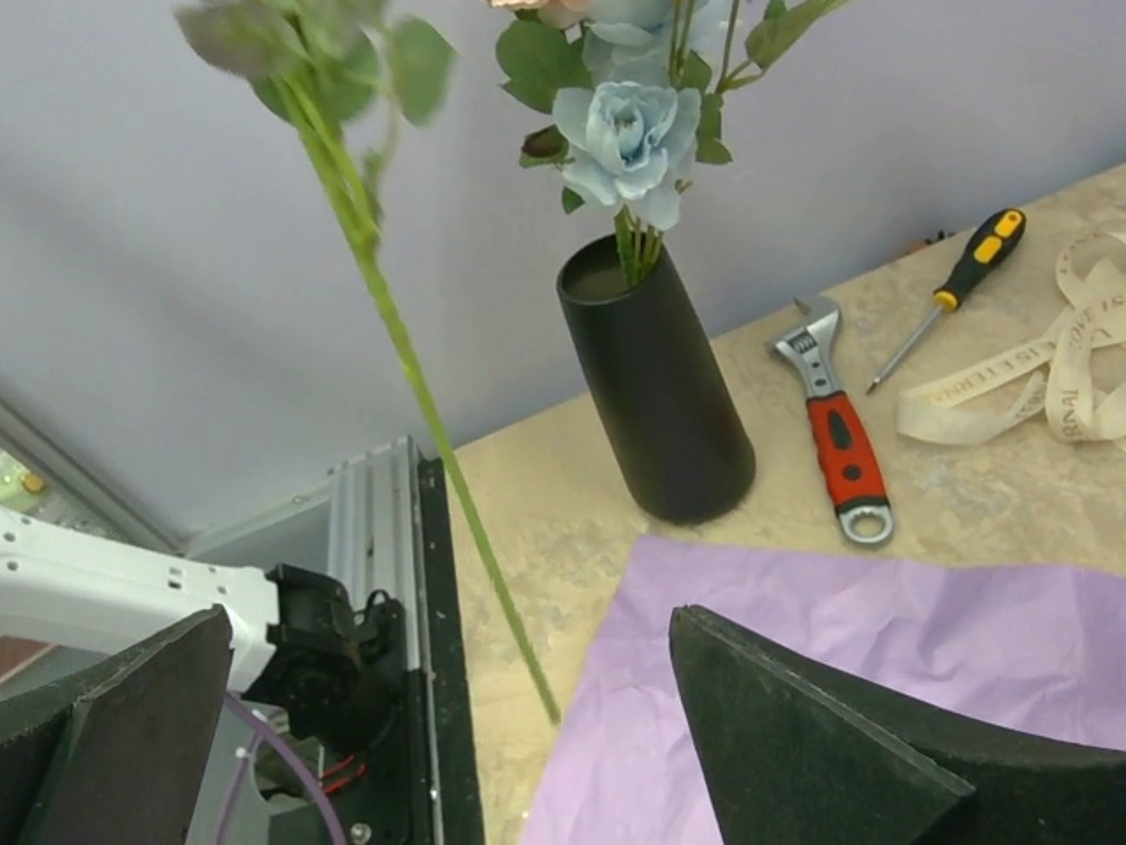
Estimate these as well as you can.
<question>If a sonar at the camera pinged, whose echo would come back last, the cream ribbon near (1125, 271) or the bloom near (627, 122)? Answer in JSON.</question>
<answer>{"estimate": "the cream ribbon"}</answer>
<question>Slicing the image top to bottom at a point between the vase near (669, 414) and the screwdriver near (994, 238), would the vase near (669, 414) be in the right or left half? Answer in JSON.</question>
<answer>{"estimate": "left"}</answer>
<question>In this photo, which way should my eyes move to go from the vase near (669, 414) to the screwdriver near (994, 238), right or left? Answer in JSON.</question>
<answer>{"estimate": "right"}</answer>
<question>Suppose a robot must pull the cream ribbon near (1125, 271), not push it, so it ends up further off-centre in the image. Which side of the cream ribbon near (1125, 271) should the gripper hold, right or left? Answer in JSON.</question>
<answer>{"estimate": "right"}</answer>
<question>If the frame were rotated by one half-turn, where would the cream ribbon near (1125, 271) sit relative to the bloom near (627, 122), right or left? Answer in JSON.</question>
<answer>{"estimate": "left"}</answer>
